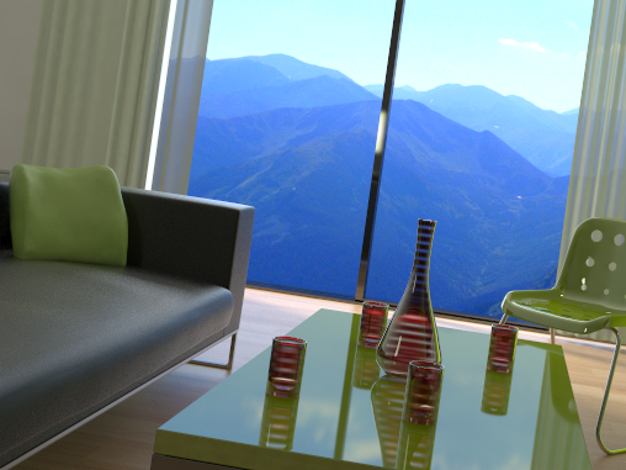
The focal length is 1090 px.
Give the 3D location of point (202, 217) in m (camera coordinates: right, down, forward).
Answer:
(-0.39, -0.06, 3.99)

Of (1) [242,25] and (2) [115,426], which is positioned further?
(1) [242,25]

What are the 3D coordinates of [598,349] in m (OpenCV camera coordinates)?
(1.51, 0.61, 5.75)

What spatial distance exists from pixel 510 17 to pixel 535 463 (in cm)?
1048

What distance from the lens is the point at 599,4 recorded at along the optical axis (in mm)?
5822

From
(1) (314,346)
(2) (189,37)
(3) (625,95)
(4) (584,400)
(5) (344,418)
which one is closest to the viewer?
(5) (344,418)

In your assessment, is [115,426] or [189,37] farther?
[189,37]

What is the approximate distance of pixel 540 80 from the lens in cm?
1201

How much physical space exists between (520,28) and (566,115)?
3.61 feet

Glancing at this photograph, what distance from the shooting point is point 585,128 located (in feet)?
19.2

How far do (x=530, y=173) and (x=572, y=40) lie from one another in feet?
5.12

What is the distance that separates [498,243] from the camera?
12.2 m

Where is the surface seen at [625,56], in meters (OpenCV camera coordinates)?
(1.71, -0.97, 5.81)

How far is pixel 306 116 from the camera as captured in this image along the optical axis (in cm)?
1234

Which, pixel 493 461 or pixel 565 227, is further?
pixel 565 227

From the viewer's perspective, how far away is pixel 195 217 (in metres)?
3.99

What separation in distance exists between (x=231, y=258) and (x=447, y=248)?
8.56 m

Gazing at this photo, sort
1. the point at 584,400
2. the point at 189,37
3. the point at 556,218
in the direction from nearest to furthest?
the point at 584,400 → the point at 189,37 → the point at 556,218

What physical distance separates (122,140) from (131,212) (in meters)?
2.37

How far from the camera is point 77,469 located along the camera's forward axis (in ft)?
9.44

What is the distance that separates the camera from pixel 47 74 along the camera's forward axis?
20.9 ft

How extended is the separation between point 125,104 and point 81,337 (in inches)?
147

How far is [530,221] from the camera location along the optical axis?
12.1 m
